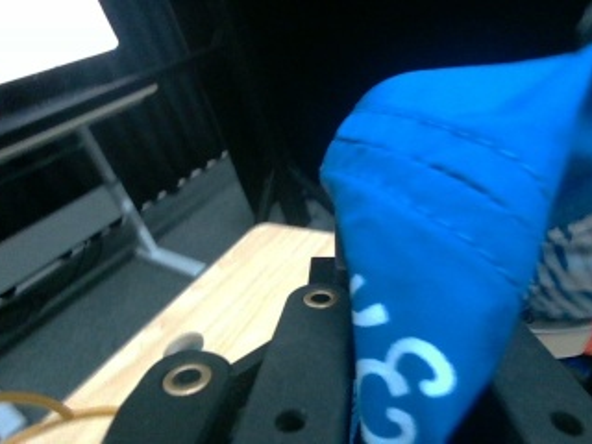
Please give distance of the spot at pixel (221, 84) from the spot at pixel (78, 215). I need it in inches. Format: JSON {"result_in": 31.3}
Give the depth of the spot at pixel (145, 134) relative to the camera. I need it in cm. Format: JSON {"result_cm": 219.7}
